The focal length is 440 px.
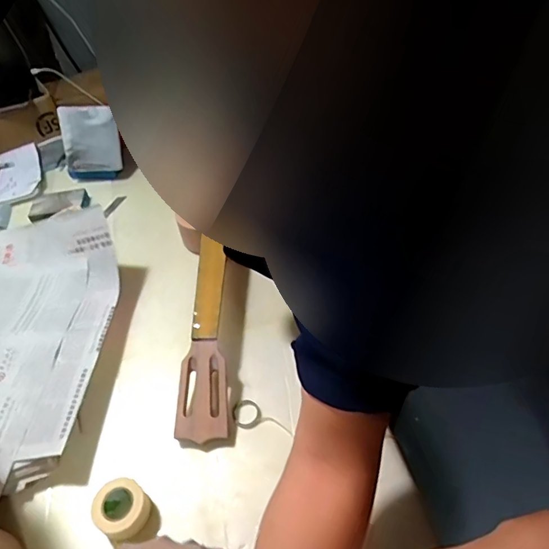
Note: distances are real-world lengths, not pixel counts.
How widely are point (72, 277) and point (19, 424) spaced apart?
243mm

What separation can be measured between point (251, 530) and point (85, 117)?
0.78 meters

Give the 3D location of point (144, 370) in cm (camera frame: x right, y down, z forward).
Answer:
(-18.4, 13.6, 62.6)

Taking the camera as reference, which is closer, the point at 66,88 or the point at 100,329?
the point at 100,329

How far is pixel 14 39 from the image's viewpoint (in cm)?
122.9

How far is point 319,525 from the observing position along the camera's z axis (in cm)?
34.9

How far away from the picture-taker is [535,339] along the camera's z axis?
1.10 meters

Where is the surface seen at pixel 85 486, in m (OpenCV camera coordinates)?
(-0.224, 0.251, 0.523)

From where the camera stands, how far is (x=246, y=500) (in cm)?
50.9

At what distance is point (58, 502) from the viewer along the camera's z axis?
51.4 centimetres

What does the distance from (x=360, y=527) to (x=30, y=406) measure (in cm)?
43.3

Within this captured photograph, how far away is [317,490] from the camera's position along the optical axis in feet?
1.18

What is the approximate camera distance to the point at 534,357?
1.15 meters

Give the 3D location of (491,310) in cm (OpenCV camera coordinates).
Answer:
(52.3, 8.6, 106.7)

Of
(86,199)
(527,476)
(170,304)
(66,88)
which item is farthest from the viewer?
(66,88)

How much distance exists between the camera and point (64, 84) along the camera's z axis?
116.5cm

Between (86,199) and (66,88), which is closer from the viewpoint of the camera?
(86,199)

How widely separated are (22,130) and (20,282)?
487mm

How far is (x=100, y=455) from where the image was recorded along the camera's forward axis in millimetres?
548

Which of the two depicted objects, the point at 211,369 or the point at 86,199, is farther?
the point at 86,199

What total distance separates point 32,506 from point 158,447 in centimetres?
15.1

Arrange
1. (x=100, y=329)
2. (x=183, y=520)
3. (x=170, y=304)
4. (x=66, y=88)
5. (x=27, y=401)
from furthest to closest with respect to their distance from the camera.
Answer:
(x=66, y=88) → (x=170, y=304) → (x=100, y=329) → (x=27, y=401) → (x=183, y=520)

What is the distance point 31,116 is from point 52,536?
88.7 centimetres
